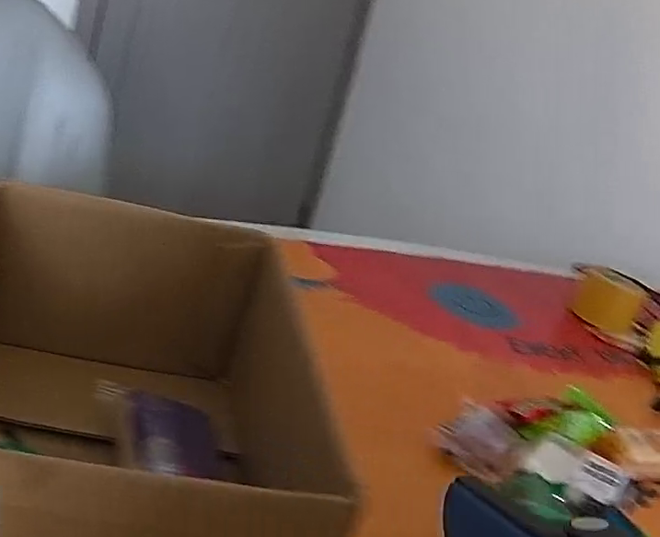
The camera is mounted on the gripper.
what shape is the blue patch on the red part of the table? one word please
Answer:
oval
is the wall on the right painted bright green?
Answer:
no, it's a pale grey
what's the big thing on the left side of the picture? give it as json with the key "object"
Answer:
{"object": "open cardboard box"}
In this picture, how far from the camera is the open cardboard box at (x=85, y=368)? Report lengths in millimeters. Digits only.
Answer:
368
